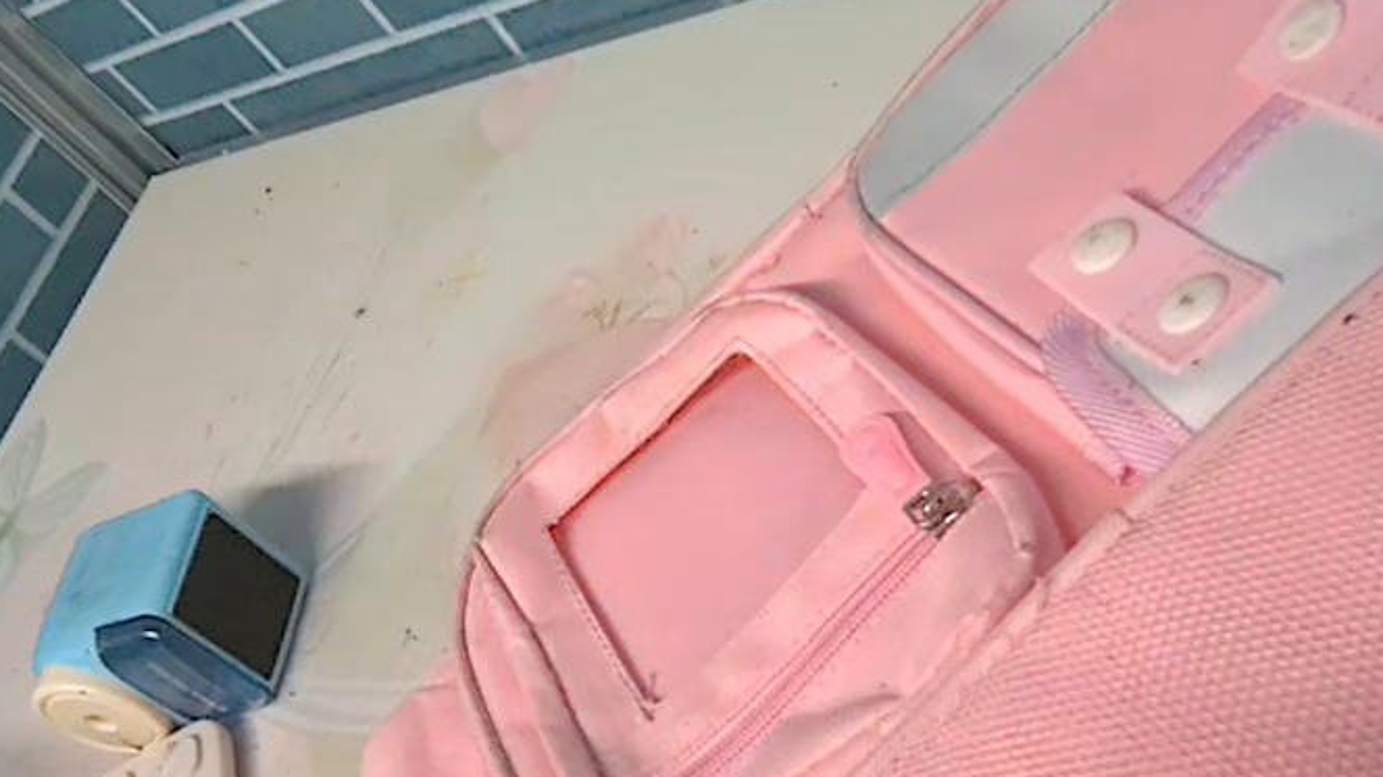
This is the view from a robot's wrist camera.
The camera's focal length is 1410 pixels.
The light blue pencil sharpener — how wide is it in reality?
82 millimeters

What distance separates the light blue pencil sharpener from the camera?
469 millimeters

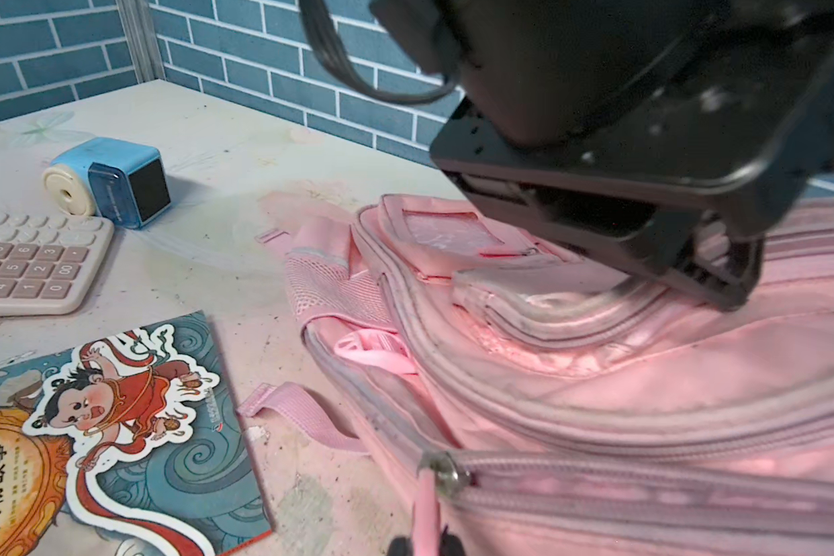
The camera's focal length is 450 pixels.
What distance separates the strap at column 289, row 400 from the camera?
304 millimeters

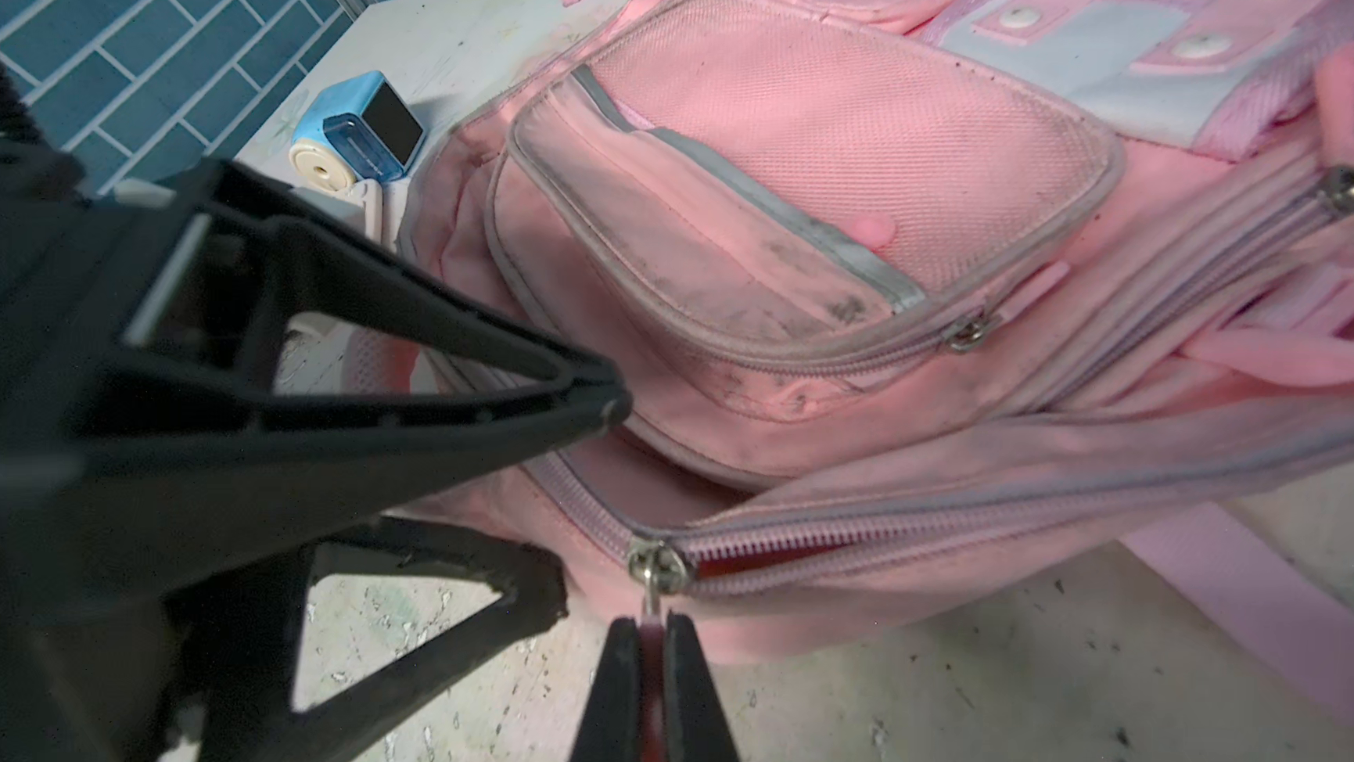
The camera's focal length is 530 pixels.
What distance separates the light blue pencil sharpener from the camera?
394 millimeters

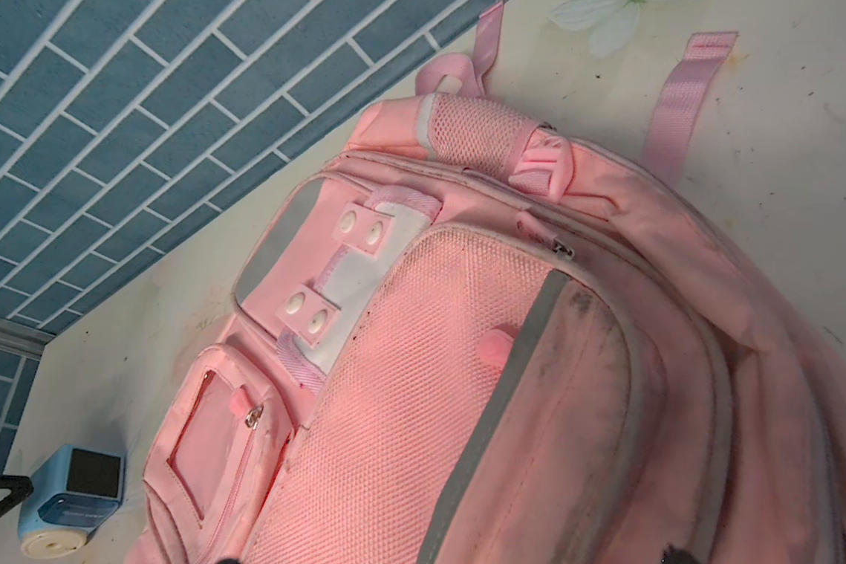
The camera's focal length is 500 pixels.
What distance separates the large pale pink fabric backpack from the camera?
190 millimeters

